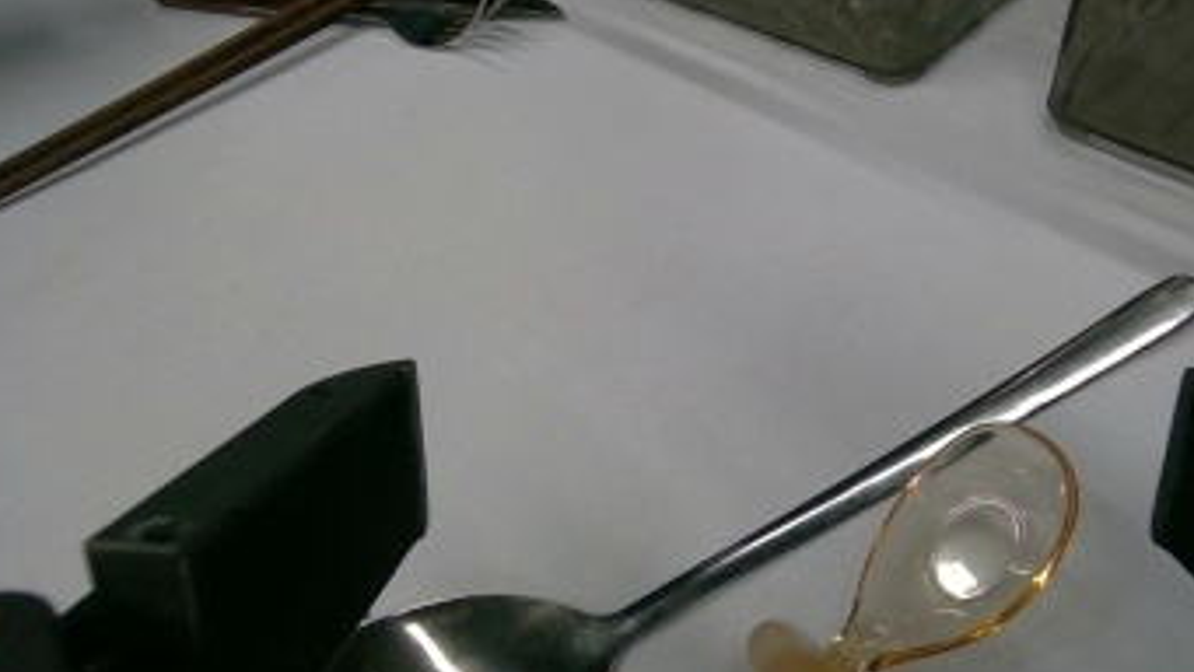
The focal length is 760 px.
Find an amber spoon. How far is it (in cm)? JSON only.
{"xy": [950, 554], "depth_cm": 12.9}
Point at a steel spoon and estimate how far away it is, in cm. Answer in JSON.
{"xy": [740, 561], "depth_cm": 13.6}
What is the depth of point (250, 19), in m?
0.31
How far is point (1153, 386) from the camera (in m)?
0.14
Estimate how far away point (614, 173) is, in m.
0.21
